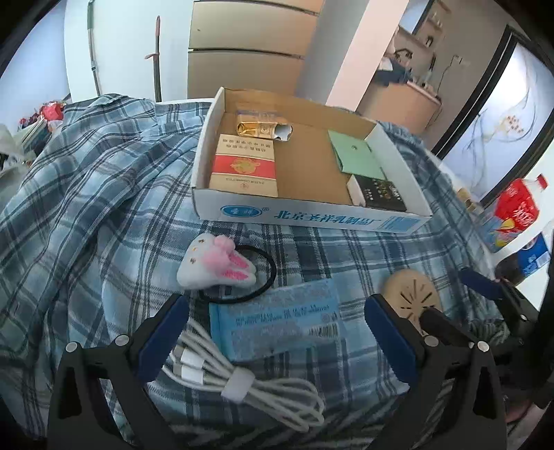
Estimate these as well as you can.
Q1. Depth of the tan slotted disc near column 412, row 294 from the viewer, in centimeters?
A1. roughly 16 cm

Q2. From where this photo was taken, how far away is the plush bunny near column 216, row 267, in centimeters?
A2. roughly 13 cm

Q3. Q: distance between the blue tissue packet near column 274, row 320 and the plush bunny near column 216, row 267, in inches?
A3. roughly 2 in

